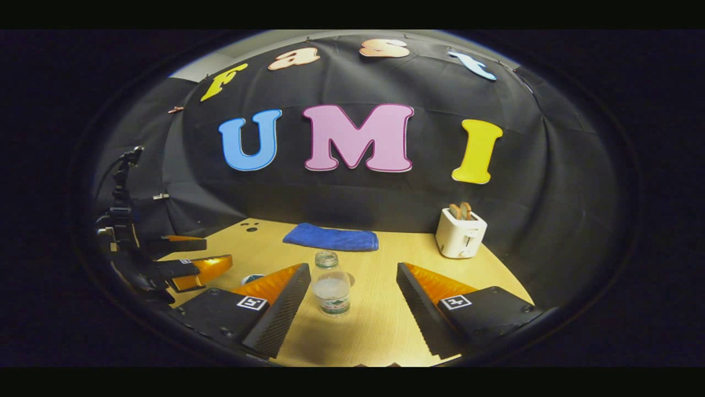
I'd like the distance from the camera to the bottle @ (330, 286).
Around 28.1 centimetres.
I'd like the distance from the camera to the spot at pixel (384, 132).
Around 57.2 centimetres.
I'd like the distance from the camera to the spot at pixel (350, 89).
Around 51.1 centimetres.
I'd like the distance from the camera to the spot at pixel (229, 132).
Around 61.6 centimetres.
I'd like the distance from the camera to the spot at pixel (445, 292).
Around 9.1 centimetres.
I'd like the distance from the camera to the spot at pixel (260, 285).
Around 10.3 centimetres.
